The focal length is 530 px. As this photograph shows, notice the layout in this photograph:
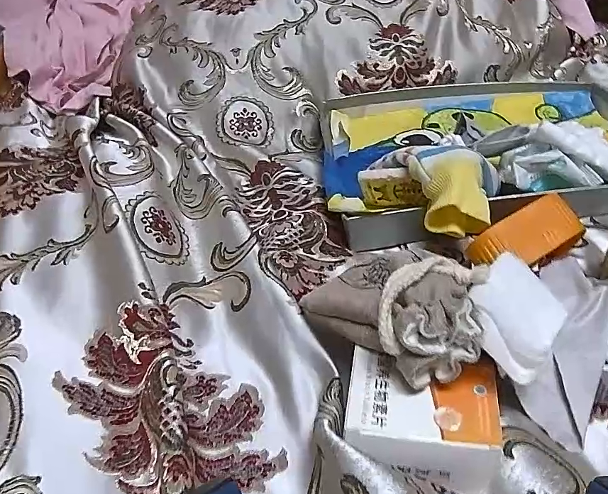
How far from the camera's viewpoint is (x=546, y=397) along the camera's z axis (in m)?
0.27

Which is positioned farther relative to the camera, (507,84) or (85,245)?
(507,84)

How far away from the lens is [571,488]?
8.78 inches

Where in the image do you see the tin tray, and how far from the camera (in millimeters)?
(510, 204), 412 millimeters

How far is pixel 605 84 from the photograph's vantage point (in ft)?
2.26

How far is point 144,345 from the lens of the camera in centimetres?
28.5

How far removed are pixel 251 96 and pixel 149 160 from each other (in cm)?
16.7

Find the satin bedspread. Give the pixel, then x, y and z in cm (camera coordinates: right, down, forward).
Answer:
(53,291), at (-16.6, 2.1, 32.2)

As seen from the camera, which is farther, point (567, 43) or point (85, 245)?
point (567, 43)

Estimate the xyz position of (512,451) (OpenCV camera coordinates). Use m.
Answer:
(0.110, 0.108, 0.252)

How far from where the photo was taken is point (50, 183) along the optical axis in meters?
0.43

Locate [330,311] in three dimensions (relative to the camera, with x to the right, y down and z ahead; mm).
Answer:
(15, 36, 301)

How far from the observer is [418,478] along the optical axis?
0.754ft

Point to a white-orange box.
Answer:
(422, 412)

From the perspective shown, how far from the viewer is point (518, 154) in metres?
0.44

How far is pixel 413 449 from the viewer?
8.93 inches

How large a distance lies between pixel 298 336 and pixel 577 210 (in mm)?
270

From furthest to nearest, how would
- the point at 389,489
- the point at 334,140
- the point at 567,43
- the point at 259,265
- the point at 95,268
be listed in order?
the point at 567,43 → the point at 334,140 → the point at 259,265 → the point at 95,268 → the point at 389,489

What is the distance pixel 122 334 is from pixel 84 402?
0.167ft

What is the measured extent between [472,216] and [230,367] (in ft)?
0.65

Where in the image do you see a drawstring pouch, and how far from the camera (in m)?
[408, 312], 0.244 m
